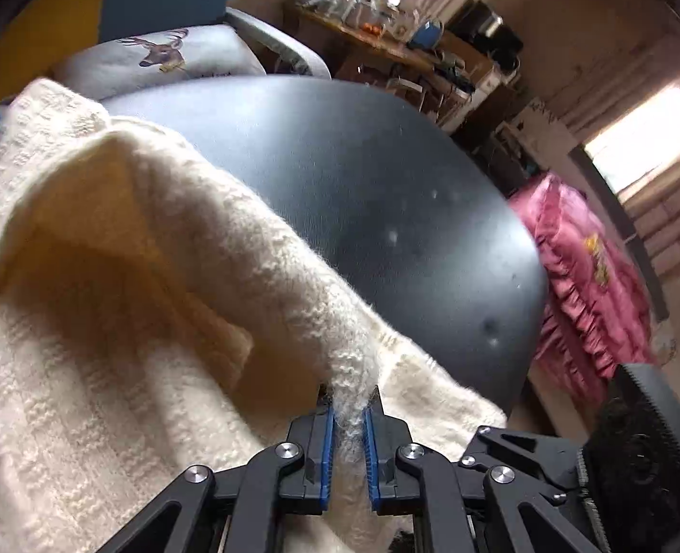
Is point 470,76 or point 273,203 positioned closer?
point 273,203

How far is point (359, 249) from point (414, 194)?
6.02 inches

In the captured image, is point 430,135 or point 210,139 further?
point 430,135

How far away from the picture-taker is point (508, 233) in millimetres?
477

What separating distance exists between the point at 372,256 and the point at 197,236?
0.638 feet

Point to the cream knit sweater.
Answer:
(108,362)

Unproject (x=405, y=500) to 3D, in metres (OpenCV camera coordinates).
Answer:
(0.016, 0.055, 0.056)

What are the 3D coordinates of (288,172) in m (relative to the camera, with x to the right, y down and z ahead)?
(-0.052, -0.106, 0.285)

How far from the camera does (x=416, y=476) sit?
0.06m

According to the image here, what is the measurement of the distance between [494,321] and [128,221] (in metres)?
0.36

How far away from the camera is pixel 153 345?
12.3cm

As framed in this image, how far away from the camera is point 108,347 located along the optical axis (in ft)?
0.37

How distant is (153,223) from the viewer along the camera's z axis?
0.10 meters

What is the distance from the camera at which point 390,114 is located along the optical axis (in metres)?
0.50

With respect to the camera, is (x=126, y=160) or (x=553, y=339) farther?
(x=553, y=339)

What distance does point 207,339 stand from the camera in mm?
145

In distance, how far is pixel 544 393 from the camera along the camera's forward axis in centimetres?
90.0

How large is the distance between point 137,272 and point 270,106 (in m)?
0.31
